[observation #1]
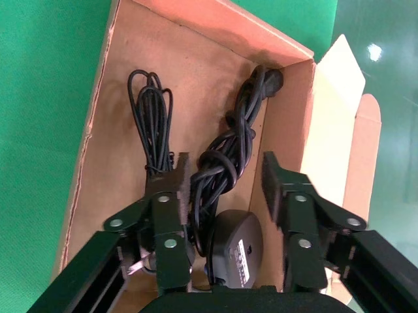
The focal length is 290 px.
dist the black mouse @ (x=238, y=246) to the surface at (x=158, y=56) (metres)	0.161
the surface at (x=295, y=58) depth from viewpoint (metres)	0.272
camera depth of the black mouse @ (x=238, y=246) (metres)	0.217
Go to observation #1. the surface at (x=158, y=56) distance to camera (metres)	0.226
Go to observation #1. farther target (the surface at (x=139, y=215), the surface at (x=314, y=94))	surface at (x=314, y=94)
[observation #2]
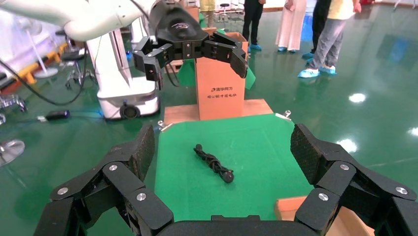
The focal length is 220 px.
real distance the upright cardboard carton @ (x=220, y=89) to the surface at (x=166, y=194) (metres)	1.264
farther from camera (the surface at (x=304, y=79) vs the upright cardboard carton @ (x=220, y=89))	surface at (x=304, y=79)
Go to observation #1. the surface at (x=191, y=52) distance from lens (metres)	0.243
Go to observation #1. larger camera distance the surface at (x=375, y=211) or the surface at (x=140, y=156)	surface at (x=375, y=211)
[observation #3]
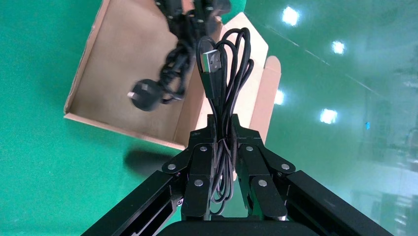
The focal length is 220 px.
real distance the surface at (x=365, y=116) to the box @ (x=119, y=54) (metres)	0.830
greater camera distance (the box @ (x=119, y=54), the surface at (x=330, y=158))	surface at (x=330, y=158)
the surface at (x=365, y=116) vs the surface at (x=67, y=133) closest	surface at (x=67, y=133)
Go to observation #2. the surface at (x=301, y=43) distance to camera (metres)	4.452
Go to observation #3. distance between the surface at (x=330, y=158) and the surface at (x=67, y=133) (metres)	0.671
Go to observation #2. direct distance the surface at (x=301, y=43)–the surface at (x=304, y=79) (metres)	1.877
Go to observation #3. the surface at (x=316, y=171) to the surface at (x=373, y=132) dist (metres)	0.387
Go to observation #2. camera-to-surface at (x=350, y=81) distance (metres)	2.880
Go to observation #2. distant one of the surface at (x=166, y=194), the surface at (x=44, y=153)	surface at (x=44, y=153)
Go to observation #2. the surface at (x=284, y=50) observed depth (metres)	4.143
